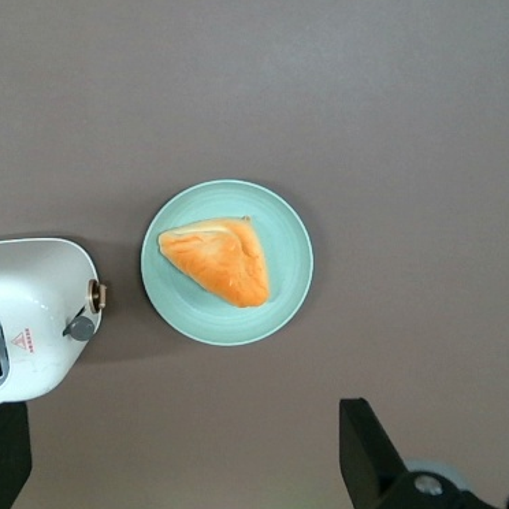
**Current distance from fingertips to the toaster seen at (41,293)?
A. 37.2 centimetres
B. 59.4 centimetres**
A

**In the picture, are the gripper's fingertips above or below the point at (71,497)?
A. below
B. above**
B

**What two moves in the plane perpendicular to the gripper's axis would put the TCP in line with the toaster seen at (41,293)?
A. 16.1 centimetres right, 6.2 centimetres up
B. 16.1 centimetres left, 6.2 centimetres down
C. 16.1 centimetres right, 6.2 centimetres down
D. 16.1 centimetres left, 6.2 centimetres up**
B

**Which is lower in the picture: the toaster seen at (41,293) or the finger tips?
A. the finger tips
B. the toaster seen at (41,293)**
A

